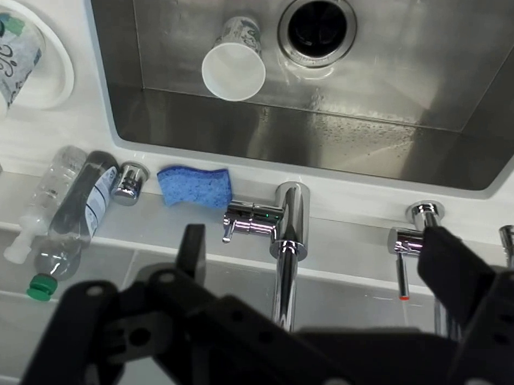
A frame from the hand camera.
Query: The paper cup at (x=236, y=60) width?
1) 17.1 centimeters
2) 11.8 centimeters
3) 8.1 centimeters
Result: 3)
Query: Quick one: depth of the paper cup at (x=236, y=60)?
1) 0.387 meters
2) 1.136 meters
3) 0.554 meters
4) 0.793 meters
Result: 3)
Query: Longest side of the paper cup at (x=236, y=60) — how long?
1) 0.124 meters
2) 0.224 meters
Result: 1)
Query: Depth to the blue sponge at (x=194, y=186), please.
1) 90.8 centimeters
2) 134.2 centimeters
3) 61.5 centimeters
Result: 3)
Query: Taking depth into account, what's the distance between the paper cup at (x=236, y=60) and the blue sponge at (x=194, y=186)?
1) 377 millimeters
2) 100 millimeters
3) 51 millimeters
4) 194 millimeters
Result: 4)
